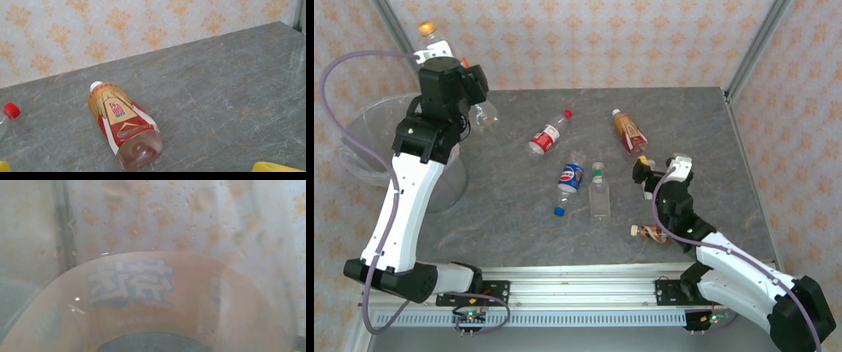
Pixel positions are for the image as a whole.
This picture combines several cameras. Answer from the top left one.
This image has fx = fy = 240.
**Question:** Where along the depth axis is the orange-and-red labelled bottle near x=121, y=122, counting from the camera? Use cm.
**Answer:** 32.4 cm

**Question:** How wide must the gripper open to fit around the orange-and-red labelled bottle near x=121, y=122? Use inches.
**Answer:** 2.5 in

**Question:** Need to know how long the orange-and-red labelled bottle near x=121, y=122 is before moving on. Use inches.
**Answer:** 5.8 in

